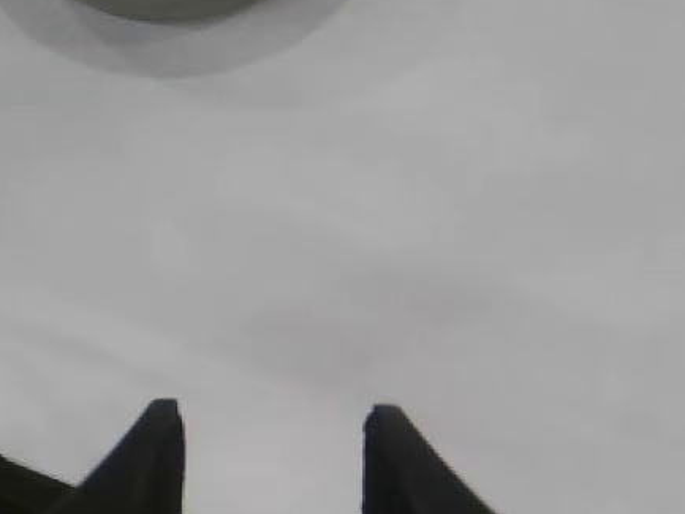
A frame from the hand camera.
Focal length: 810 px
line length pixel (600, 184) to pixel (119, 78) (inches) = 7.9
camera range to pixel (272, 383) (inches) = 11.2
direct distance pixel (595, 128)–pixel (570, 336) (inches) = 3.7
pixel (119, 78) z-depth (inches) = 13.3
